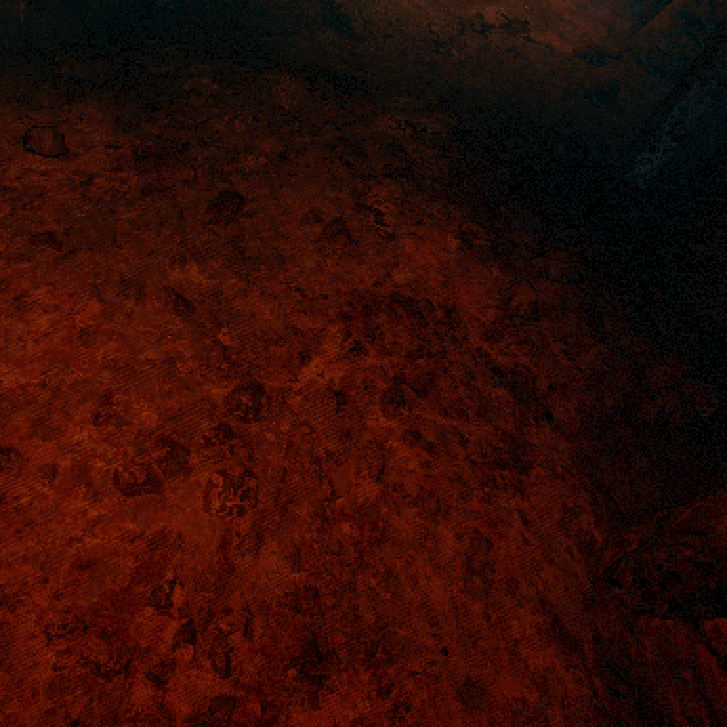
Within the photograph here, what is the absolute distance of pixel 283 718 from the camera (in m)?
2.19

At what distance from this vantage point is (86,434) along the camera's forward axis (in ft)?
8.49

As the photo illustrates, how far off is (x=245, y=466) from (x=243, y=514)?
0.73 feet

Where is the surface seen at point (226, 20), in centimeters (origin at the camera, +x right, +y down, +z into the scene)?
(-122, -303, 518)

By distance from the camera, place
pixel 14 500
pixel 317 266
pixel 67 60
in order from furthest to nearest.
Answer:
pixel 67 60 → pixel 317 266 → pixel 14 500

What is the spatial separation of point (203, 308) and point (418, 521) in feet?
5.06

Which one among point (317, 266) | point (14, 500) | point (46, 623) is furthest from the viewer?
point (317, 266)

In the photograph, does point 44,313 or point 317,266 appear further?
point 317,266

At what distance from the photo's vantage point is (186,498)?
251 cm

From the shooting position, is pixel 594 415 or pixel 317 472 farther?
pixel 594 415

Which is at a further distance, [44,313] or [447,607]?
[44,313]

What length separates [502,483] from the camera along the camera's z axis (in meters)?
2.98

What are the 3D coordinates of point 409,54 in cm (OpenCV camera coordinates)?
(39, -286, 570)

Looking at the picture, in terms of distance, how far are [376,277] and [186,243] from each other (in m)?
1.12

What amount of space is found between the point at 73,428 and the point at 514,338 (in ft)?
7.91

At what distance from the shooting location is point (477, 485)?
9.64 ft

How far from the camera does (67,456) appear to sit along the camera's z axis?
251 centimetres

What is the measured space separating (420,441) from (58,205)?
2434 millimetres

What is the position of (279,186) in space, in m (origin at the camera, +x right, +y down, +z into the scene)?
(-0.54, -1.13, 3.80)

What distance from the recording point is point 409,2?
6.10m

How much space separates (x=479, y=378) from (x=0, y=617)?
249 cm

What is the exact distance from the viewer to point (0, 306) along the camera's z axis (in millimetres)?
2738

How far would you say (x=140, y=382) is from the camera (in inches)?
110
